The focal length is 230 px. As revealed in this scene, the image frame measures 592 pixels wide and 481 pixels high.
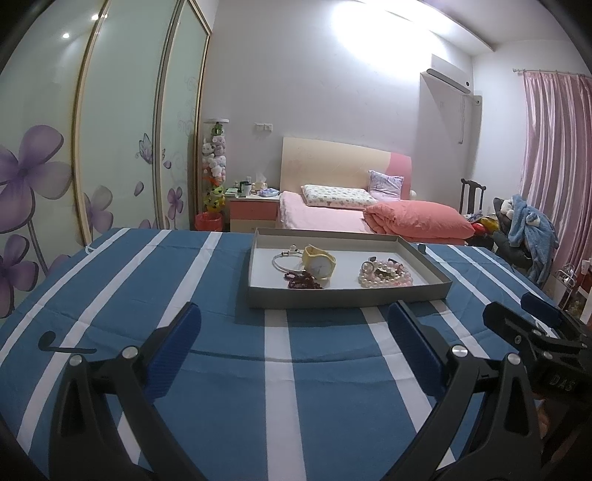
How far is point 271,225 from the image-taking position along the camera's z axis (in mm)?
2026

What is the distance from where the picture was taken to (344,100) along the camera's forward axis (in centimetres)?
193.6

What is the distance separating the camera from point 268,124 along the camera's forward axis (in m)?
1.980

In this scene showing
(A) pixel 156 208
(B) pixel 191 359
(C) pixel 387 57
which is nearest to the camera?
(B) pixel 191 359

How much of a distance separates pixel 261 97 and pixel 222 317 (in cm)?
219.7

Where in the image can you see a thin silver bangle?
[287, 259]

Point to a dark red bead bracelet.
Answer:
(303, 280)

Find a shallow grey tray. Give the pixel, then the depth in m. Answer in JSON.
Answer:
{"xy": [348, 296], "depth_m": 0.280}

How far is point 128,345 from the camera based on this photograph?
0.181 metres

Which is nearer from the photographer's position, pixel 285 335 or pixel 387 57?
pixel 285 335

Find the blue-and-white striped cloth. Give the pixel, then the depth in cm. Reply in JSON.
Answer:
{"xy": [222, 370], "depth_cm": 18.4}

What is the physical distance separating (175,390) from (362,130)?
2.443 m

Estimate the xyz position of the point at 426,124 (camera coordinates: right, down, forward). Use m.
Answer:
(1.533, -1.367, 2.072)

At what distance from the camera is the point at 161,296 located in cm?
26.8

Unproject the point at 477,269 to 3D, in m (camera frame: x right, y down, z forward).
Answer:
(0.450, 0.070, 0.424)

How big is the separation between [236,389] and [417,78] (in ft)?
9.833

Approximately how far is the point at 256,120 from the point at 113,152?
4.854ft

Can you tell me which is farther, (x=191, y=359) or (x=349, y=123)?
(x=349, y=123)

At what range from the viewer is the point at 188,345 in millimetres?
83

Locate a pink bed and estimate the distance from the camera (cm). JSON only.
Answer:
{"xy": [333, 218], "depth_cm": 162.2}

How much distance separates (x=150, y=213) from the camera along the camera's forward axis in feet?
4.184

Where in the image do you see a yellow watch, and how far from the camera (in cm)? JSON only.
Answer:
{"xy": [319, 261], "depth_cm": 34.0}

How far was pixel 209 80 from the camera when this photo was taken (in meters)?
1.715
